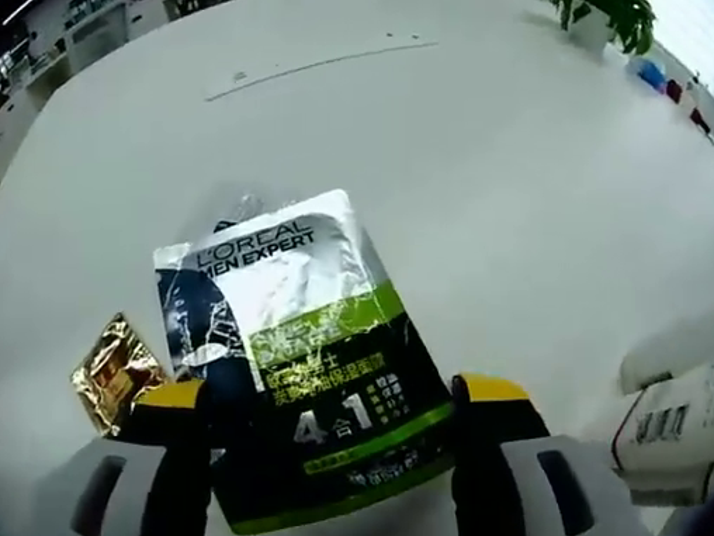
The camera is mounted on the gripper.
Of the two, the white table at x=467, y=161 and the surface at x=115, y=93, the farther is the surface at x=115, y=93.
The front-to-back separation from the surface at x=297, y=279 back to the surface at x=391, y=47 is 13.7 centimetres.
The distance from the camera to the surface at x=328, y=256 is 15.4 centimetres.
distance from the surface at x=297, y=279 to the surface at x=391, y=47 is roughly 30.8 centimetres
From where the picture was taken, the surface at x=210, y=298 is about 13.9 centimetres away.
Between the surface at x=312, y=3 and the surface at x=443, y=397, the greater distance from the camera belongs to the surface at x=312, y=3.
